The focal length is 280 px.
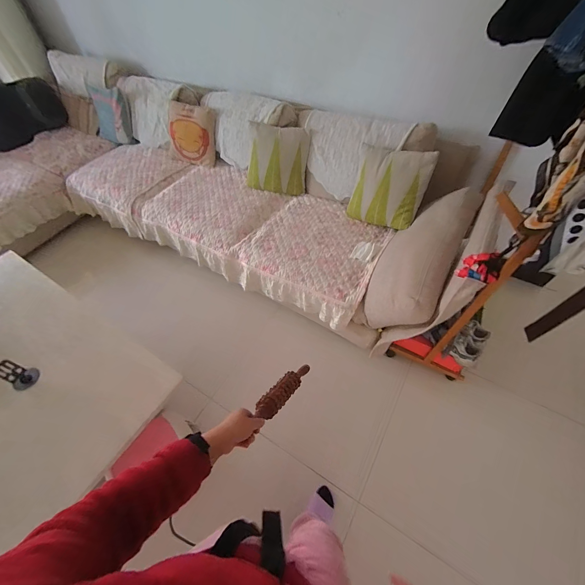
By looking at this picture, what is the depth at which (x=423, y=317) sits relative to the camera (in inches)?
40.55

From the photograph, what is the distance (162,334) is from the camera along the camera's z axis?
168.0 centimetres

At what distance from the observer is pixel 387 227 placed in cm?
154.2

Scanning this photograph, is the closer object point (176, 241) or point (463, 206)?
point (463, 206)

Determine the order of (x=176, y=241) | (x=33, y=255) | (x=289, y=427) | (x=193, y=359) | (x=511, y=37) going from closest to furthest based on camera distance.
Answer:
(x=511, y=37), (x=289, y=427), (x=193, y=359), (x=176, y=241), (x=33, y=255)

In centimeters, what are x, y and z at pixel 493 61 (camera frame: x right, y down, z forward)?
(75.2, -86.5, 104.5)

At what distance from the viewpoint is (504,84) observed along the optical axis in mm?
1045

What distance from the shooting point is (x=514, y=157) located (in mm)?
1355

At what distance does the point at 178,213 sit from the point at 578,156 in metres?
1.74

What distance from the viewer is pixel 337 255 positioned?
143.6 cm

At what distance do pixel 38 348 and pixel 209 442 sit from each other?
1246mm

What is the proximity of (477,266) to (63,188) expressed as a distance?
2.71 meters

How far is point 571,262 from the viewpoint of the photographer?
0.74m

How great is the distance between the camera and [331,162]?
64.71 inches

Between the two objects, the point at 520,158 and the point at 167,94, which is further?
the point at 167,94

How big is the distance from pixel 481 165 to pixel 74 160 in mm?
2793

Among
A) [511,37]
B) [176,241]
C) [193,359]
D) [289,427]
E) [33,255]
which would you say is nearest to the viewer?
[511,37]

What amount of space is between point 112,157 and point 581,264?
9.111 feet

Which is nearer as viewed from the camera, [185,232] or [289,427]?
[289,427]

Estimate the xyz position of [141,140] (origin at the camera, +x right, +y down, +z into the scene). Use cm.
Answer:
(-119.9, -120.2, 221.6)

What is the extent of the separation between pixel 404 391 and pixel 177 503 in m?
1.28

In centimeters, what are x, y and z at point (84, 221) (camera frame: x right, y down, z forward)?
(-160.0, -54.5, 214.9)

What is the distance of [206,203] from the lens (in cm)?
175.4
